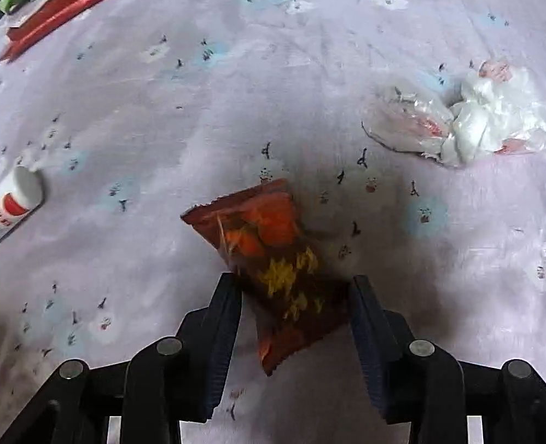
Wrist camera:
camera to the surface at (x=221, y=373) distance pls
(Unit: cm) 8.7 centimetres
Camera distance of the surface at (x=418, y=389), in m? 0.068 metres
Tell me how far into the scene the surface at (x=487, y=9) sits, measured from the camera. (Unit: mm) 188 millimetres
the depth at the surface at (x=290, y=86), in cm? 18.4 centimetres
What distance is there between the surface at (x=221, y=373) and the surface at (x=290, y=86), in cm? 15.7 centimetres
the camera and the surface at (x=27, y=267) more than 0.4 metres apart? No
